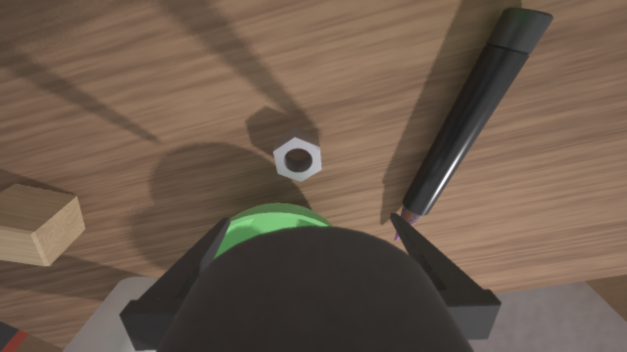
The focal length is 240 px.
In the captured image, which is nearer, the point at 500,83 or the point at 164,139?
the point at 500,83

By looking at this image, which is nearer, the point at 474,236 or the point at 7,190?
the point at 7,190

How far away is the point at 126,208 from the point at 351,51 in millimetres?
179

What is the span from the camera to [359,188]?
166 millimetres

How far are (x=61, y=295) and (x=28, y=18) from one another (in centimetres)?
25.0

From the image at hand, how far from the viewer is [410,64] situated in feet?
0.395

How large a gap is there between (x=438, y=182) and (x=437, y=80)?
57 mm

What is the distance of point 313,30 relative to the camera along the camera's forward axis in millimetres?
110

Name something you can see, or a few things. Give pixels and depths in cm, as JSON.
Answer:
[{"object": "marker", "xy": [475, 105], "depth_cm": 11.6}, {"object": "block", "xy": [37, 224], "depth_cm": 13.7}, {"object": "nut", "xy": [293, 165], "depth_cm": 14.5}]

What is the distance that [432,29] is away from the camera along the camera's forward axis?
11.2cm

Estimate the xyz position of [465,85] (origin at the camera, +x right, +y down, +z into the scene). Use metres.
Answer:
(0.076, -0.045, 0.119)

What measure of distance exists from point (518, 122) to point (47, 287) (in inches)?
15.64

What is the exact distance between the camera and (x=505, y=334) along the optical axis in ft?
1.644

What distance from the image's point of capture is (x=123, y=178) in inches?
6.04

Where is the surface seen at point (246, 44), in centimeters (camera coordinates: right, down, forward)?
(-3.2, -6.2, 11.3)

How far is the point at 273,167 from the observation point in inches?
6.03

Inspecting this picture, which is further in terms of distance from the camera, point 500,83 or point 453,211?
point 453,211

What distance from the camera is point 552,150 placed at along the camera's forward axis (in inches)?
6.04
